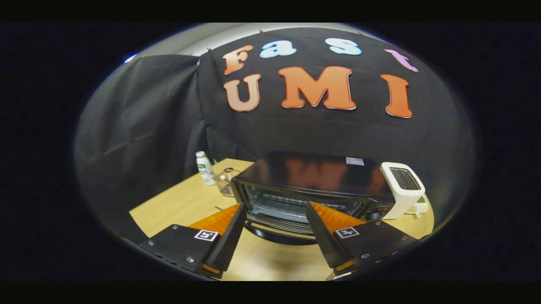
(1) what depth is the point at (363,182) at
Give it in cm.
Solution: approximately 24.0 cm
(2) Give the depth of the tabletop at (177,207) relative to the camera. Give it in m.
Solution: approximately 0.440 m
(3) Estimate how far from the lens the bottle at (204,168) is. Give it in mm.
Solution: approximately 550 mm
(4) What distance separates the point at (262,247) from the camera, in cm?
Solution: approximately 28.0 cm
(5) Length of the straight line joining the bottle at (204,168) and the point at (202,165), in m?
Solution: approximately 0.018 m
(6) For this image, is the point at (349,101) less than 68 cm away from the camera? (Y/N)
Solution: Y
